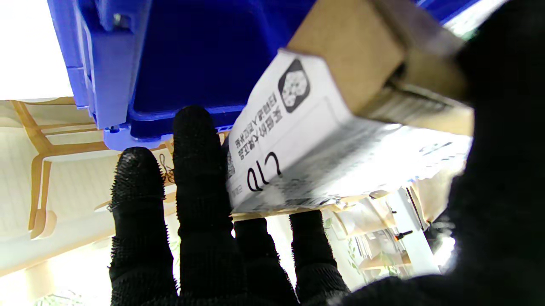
Question: How far into the scene is the spot at pixel (245, 77), counting from the camera, in centimetres? Reply in plain English.
Answer: The camera is 22.8 cm from the spot at pixel (245, 77).

Question: How much distance separates the camera from the spot at pixel (113, 59), in centimetres? Reply in plain English.
Answer: About 8.1 cm from the camera.

Question: Range to the spot at pixel (81, 146), in centimetres? Reply in plain English.
Answer: 46.6 cm from the camera.

Question: What's the depth of the spot at pixel (103, 107) in this frame, in centimetres? Reply in plain English.
Answer: 10.6 cm from the camera.

Question: How long would a straight line from the spot at pixel (344, 277) to the spot at pixel (245, 77) be, in centimetres? Reply in plain English.
Answer: It's about 80.1 cm.

